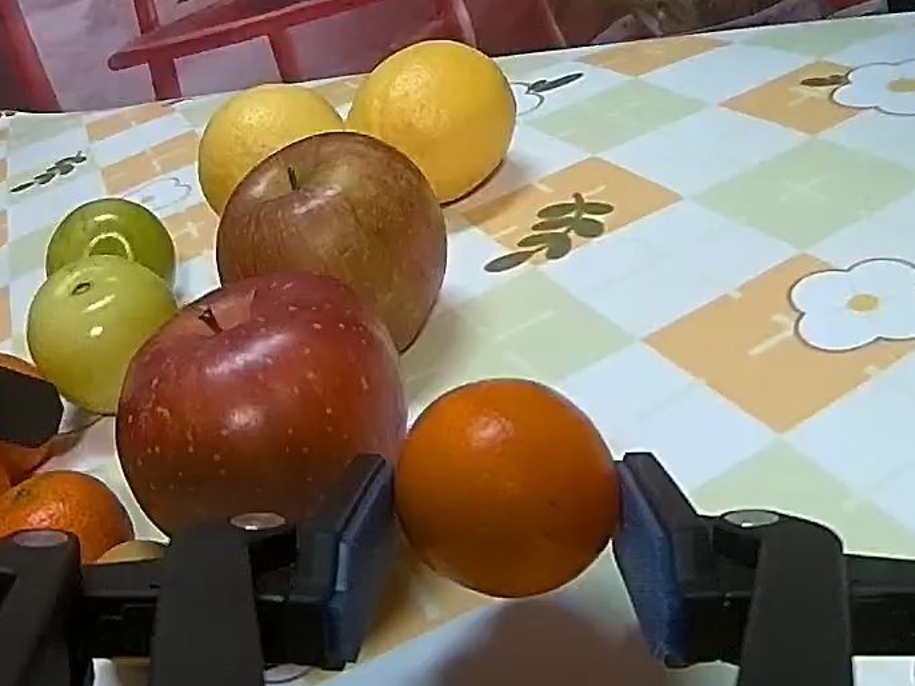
Does the green fruit at <106, 226> fall short of being as close to the camera as the red apple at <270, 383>?
1) yes 2) no
Answer:
1
If this image were mirrored top-to-bottom, would the red apple then be to the left or right of the green fruit at <106, 226>?
1) right 2) left
Answer:
1
Would pulling the red apple to the left bring it closer to the centre of the photo?
1) no 2) yes
Answer:
1
If the photo is revealed on screen with an upward wipe, which of the green fruit at <106, 226> or the round orange at <506, 491> shows up first?
1) the green fruit 2) the round orange
Answer:
2
A horizontal scan of the image sees the round orange at <506, 491> before the green fruit at <106, 226>. At which edge, right or left, does the scan finish?
1) right 2) left
Answer:
2
After mirroring the image top-to-bottom, which would appear higher, the red apple or the green fruit at <106, 226>?
1) the red apple 2) the green fruit
Answer:
1
